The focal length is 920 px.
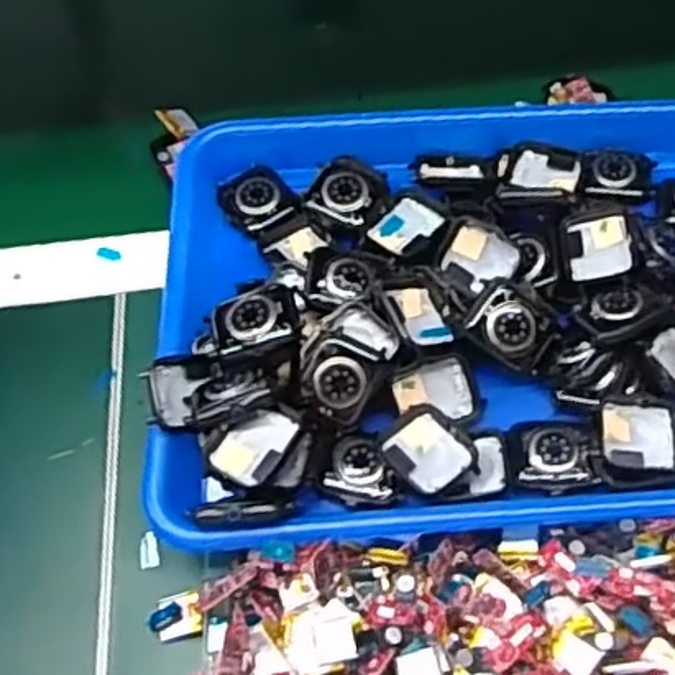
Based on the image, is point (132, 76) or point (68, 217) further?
point (68, 217)

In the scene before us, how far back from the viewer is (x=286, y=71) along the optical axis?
1.405 meters

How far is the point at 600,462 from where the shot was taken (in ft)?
1.347

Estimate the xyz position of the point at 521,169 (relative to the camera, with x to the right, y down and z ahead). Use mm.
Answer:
(102, -93, 501)

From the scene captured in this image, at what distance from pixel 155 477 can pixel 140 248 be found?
0.167 metres

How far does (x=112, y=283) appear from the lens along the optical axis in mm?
536

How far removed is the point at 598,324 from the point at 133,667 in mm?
271

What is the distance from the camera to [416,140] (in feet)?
1.737

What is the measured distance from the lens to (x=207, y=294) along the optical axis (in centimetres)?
48.7

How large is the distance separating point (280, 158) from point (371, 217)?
0.072 m

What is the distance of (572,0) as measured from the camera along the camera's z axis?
56.13 inches

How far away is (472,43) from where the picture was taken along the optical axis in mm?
1428

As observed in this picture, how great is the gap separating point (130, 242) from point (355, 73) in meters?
0.950

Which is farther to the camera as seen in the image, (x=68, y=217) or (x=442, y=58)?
(x=68, y=217)

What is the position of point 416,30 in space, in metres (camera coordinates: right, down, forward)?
(0.123, -0.470, 1.410)

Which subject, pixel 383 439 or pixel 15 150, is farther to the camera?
pixel 15 150

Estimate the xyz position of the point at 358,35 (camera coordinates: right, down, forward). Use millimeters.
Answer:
(35, -455, 1400)

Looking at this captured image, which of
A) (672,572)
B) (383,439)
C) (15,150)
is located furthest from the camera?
(15,150)

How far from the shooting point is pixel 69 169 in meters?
1.822

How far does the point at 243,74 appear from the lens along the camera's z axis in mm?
1389

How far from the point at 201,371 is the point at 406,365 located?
0.324 ft

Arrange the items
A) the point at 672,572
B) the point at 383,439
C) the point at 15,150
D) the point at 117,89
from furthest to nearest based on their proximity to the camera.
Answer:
1. the point at 15,150
2. the point at 117,89
3. the point at 383,439
4. the point at 672,572

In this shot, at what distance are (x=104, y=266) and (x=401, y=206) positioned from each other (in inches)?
6.86
